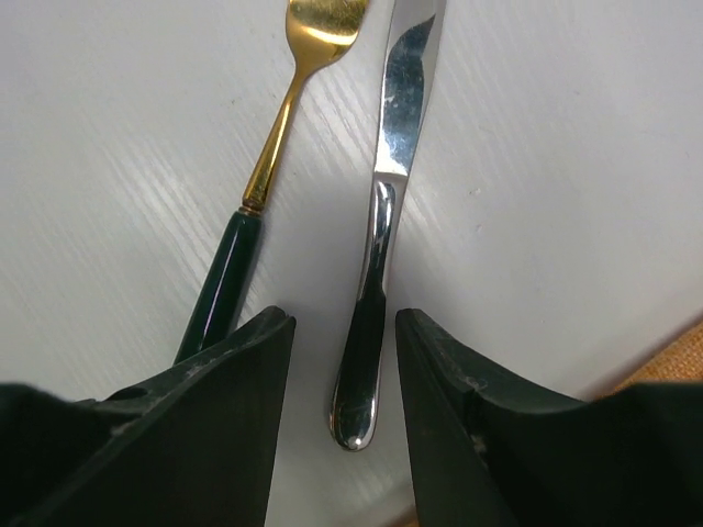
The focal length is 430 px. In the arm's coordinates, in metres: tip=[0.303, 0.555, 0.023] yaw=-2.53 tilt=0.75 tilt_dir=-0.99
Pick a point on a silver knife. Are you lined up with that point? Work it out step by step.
Silver knife: at (415, 22)
Spot straight below the gripper: (341, 312)
Gap right in the picture ≈ 0.023 m
Gap up in the picture ≈ 0.096 m
Picture right, in the arm's axes = (cos(yaw), sin(yaw)) = (cos(-2.53), sin(-2.53)) = (-0.819, -0.574)
Picture up, in the arm's axes = (-sin(yaw), cos(yaw)) = (0.574, -0.819)
Move = gap right * picture right + gap up * picture up = 0.023 * (-0.819, -0.574) + 0.096 * (0.574, -0.819) = (0.036, -0.092) m
New position = tip + move = (0.303, 0.555) + (0.036, -0.092) = (0.339, 0.463) m
Distance to move = sqrt(0.036^2 + (-0.092)^2) = 0.099 m
Lined up (within 0.02 m)? 0.099 >= 0.02, so no
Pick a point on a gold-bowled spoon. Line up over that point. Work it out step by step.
Gold-bowled spoon: at (323, 27)
Spot straight below the gripper: (341, 312)
Gap right in the picture ≈ -0.006 m
Gap up in the picture ≈ 0.094 m
Picture right, in the arm's axes = (cos(yaw), sin(yaw)) = (cos(-2.53), sin(-2.53)) = (-0.819, -0.574)
Picture up, in the arm's axes = (-sin(yaw), cos(yaw)) = (0.574, -0.819)
Move = gap right * picture right + gap up * picture up = -0.006 * (-0.819, -0.574) + 0.094 * (0.574, -0.819) = (0.059, -0.074) m
New position = tip + move = (0.303, 0.555) + (0.059, -0.074) = (0.362, 0.481) m
Distance to move = sqrt(0.059^2 + (-0.074)^2) = 0.095 m
Lined up to begin with (within 0.02 m)? 0.095 >= 0.02, so no
